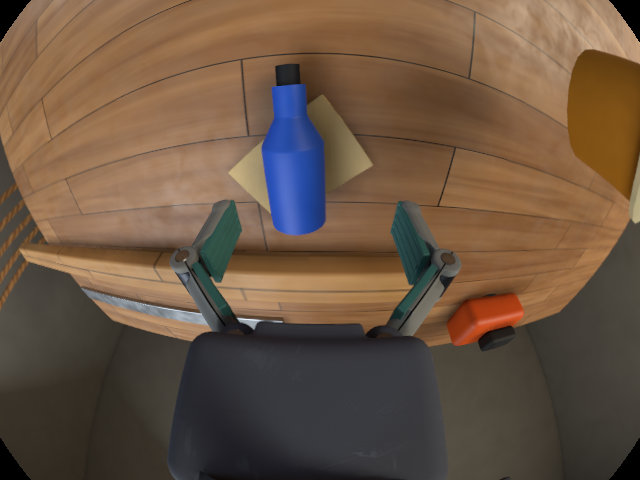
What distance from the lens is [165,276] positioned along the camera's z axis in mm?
299

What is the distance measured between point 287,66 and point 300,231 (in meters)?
0.14

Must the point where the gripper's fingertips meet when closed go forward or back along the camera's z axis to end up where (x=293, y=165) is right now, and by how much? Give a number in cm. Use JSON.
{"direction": "forward", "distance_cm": 3.5}

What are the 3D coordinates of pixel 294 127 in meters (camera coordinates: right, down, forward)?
(-0.020, -0.088, 0.161)

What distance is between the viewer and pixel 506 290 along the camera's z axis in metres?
0.40

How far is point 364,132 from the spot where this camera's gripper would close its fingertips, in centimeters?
12.2

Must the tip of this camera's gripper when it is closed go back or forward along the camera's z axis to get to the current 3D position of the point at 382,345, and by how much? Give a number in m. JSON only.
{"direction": "back", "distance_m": 0.082}

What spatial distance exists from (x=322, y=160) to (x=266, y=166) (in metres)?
0.05

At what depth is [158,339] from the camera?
2.19 m

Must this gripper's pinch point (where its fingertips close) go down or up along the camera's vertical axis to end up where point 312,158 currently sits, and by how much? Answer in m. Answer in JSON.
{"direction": "up", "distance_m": 0.050}

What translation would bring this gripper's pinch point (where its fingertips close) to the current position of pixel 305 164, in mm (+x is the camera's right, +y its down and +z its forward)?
(-9, -45, 38)

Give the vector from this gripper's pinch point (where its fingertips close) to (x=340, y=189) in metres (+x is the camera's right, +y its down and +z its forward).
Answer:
(0.025, -0.041, 0.111)

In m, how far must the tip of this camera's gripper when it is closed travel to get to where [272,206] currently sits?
0.08

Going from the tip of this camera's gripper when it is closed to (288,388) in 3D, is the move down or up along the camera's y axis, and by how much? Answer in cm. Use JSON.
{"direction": "down", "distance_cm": 5.0}

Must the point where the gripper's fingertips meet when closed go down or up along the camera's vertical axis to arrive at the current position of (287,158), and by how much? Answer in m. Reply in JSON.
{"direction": "up", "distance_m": 0.048}

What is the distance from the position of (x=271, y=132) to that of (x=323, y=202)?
0.263 ft

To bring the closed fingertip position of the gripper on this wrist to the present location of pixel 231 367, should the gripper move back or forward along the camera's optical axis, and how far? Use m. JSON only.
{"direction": "back", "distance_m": 0.088}

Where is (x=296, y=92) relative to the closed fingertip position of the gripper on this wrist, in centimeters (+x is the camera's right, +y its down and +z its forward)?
(-1.5, -9.8, 1.2)

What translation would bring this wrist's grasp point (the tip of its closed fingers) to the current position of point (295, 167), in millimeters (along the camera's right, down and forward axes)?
(-17, -42, 37)

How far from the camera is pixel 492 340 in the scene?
1.119ft
